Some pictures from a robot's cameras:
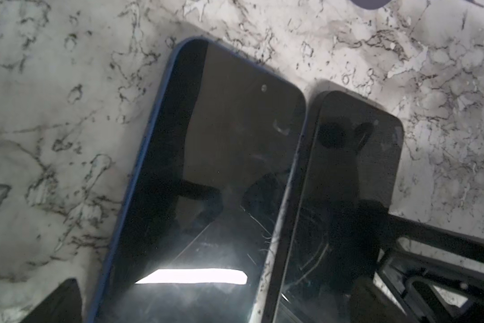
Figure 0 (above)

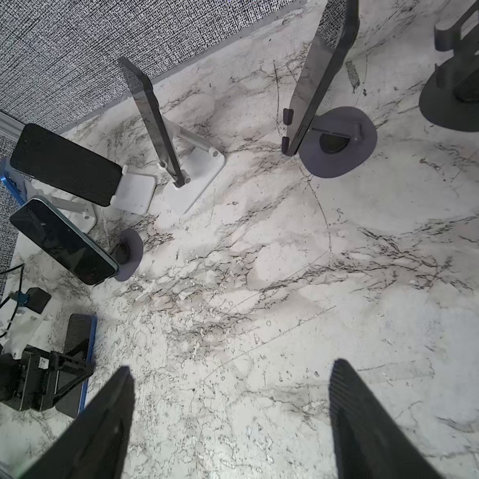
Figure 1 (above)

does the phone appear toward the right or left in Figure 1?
left
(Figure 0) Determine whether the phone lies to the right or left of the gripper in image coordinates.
left
